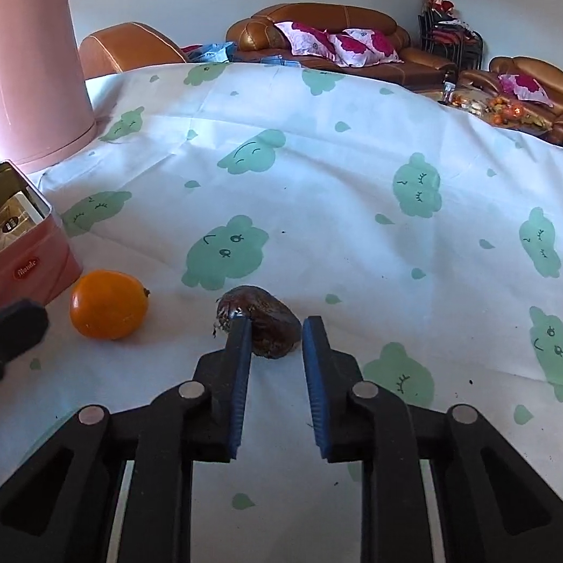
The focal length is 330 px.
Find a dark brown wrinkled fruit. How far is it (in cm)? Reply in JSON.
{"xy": [276, 328], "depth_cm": 13.9}
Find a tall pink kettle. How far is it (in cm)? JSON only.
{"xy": [37, 90], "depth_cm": 24.9}
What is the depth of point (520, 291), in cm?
17.4
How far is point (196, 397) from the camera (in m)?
0.07
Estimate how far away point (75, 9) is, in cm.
151.2
